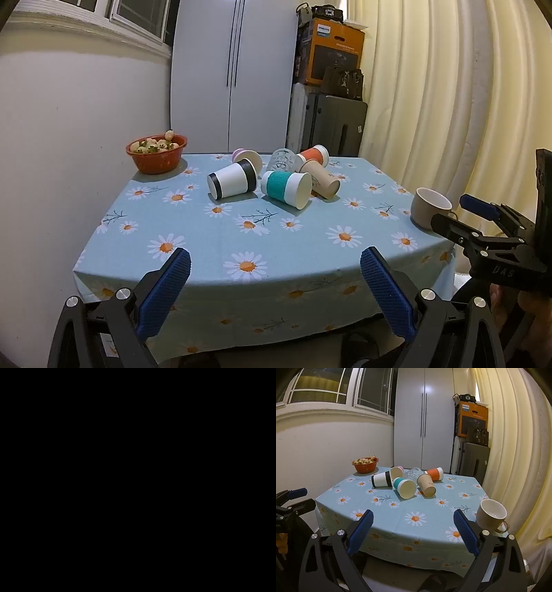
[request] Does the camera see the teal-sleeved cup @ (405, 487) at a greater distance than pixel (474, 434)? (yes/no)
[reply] No
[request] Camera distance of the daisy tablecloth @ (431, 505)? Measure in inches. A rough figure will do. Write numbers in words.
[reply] Fifteen inches
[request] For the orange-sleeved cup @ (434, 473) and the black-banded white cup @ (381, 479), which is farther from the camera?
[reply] The orange-sleeved cup
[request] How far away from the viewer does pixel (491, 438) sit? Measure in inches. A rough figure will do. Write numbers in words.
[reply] Thirty-eight inches
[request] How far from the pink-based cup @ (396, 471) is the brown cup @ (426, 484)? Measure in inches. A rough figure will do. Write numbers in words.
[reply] Eight inches
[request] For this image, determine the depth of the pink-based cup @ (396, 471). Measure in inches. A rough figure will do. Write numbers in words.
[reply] Twenty-one inches
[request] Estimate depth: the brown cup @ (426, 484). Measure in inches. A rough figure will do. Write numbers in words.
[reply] Sixteen inches
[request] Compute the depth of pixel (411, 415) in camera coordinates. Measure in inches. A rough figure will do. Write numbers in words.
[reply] Fifty-nine inches
